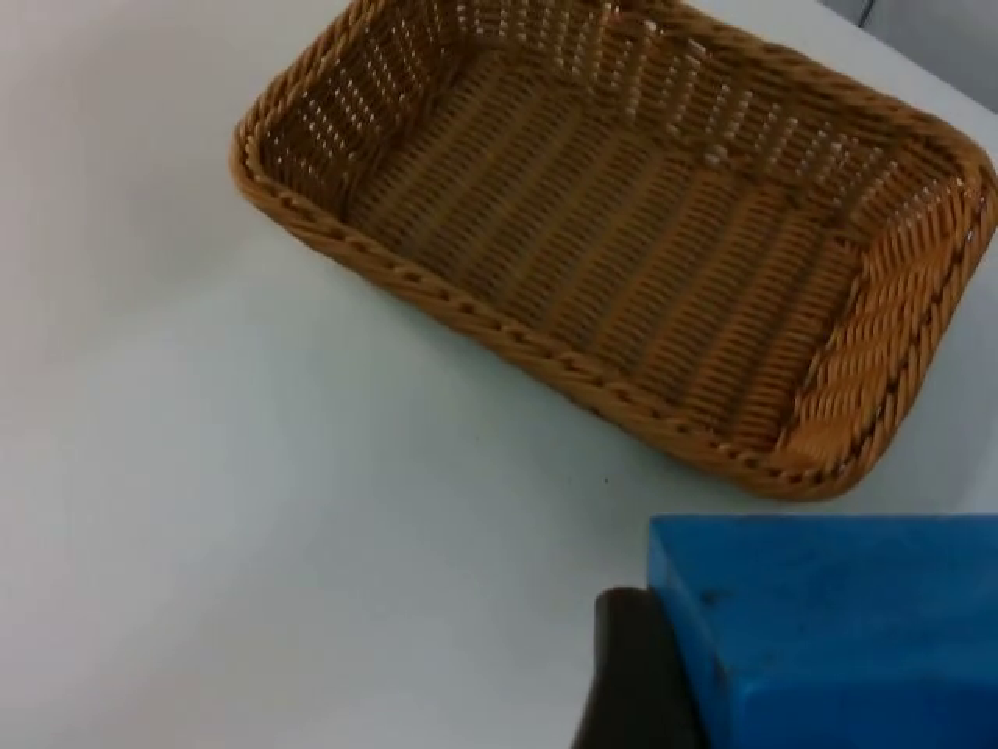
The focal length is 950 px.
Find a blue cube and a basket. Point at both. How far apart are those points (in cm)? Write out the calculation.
Blue cube: pixel (836, 632), depth ~ 8.8 cm
Basket: pixel (725, 242), depth ~ 44.7 cm
Gap in the image plane ~ 12.2 cm
Depth gap = 44.7 - 8.8 = 35.9 cm
Straight-line distance = sqrt(gap in the image plane**2 + depth gap**2) = sqrt(12.2**2 + 35.9**2) = 37.9 cm
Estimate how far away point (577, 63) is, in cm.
47.4
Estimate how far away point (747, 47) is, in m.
0.425
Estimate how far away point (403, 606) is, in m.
0.384
